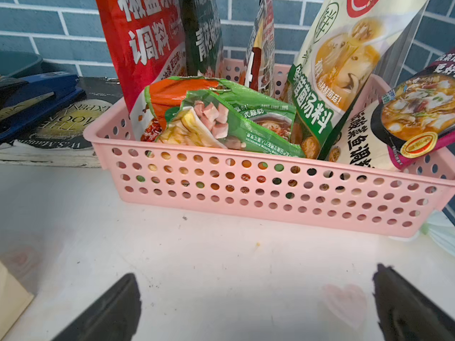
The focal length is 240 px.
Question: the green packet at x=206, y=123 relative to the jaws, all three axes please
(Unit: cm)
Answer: 3.7 centimetres to the left, 1.5 centimetres up and 11.5 centimetres forward

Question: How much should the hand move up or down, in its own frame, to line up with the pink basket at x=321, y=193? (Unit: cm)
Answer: 5.5 centimetres down

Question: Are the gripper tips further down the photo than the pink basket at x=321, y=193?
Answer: Yep

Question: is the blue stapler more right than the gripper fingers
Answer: Nope

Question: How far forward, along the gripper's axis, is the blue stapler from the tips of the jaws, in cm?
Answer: 22.1 centimetres

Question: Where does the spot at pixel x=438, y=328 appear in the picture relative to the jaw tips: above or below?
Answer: Below

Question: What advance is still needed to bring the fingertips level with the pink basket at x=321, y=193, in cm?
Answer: 12.3 centimetres

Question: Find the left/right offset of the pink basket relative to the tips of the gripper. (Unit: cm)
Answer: 6.4 centimetres to the right

